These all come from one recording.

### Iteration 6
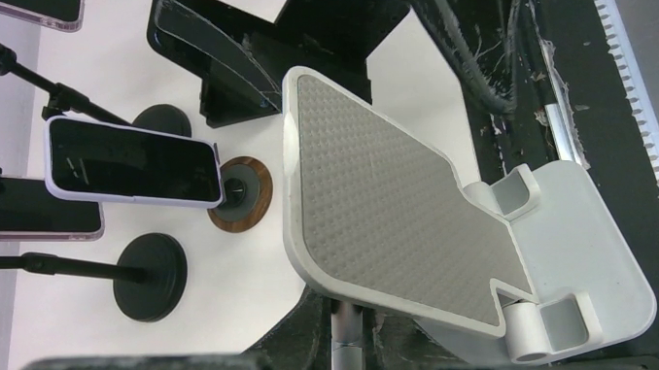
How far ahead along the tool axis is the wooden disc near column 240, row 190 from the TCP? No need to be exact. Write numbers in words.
twenty-six centimetres
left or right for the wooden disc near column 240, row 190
left

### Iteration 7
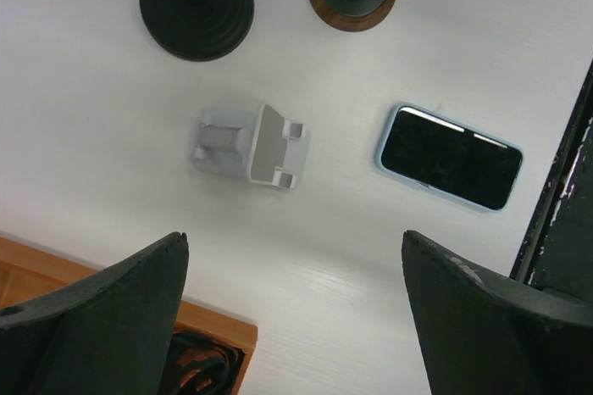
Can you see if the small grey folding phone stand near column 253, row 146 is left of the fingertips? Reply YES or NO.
YES
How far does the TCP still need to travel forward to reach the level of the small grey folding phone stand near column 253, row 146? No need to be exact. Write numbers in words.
twelve centimetres

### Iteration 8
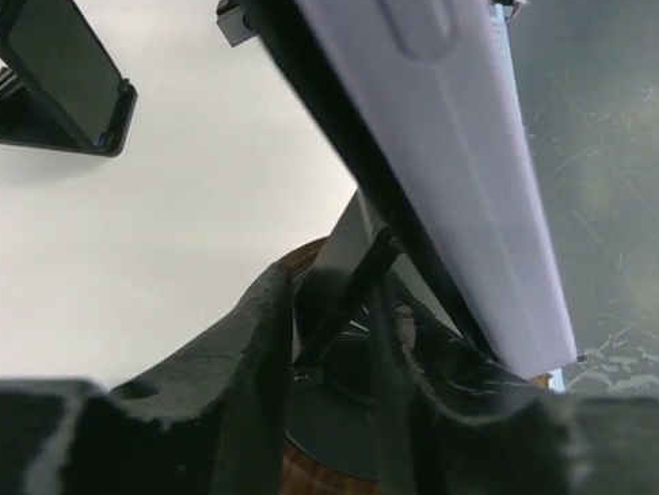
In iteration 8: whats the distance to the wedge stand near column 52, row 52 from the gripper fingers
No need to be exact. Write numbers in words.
thirty-four centimetres

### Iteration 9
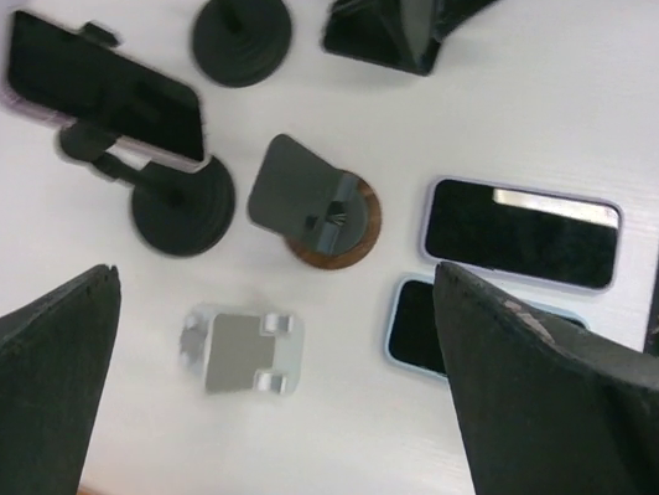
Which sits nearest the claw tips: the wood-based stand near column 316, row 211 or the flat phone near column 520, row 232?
the wood-based stand

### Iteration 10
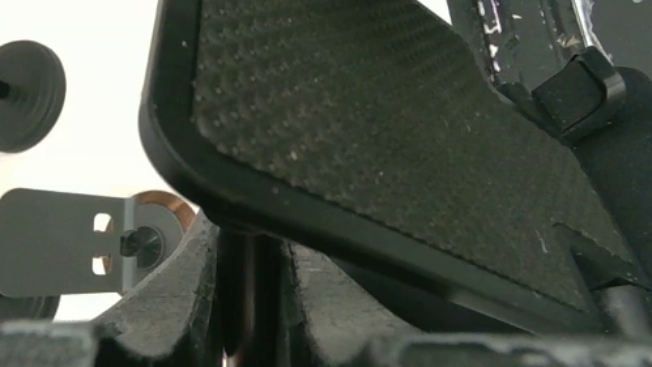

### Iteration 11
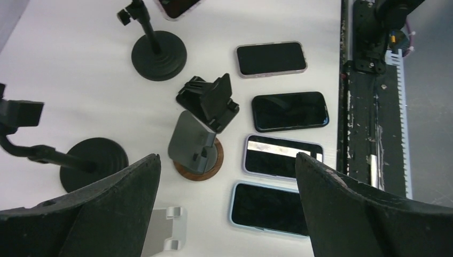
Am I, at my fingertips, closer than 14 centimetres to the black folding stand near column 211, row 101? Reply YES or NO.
NO
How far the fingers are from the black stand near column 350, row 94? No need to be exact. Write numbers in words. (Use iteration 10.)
eight centimetres
